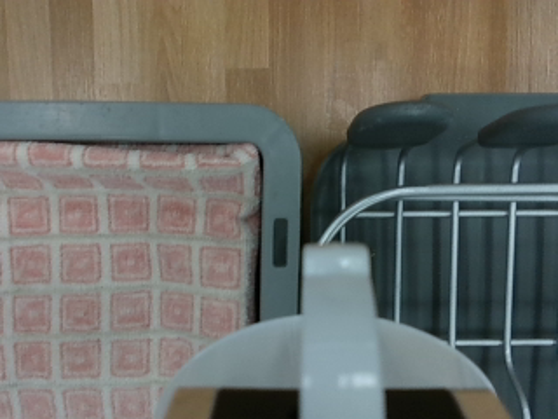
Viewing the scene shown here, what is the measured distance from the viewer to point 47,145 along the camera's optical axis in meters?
0.217

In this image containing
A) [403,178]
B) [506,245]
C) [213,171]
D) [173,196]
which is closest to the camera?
[213,171]

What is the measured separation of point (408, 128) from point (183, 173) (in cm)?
9.1

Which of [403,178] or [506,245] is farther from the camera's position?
[506,245]

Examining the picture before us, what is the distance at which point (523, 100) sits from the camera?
31.5cm

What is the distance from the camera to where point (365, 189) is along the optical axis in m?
0.314

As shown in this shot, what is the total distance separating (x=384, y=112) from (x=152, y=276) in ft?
0.417

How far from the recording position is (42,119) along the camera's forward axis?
0.217m

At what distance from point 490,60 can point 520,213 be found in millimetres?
99

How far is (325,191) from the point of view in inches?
12.18

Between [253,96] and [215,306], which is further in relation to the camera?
[253,96]

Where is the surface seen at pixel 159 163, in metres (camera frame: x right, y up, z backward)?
(-0.052, 0.018, -0.214)

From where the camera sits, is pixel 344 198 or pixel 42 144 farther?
pixel 344 198

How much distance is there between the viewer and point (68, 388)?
0.817 feet

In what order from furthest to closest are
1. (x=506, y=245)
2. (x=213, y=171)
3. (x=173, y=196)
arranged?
1. (x=506, y=245)
2. (x=173, y=196)
3. (x=213, y=171)

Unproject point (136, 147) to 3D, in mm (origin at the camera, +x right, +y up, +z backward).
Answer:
(-64, 26, -226)

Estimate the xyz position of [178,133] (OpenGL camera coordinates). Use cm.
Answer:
(-4.5, 3.1, -21.8)

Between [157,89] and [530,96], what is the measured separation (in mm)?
224

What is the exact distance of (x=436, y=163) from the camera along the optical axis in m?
0.317

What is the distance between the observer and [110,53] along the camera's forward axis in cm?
33.1

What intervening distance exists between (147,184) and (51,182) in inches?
1.70

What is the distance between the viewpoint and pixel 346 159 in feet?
0.923

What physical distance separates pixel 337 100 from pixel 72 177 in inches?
6.78
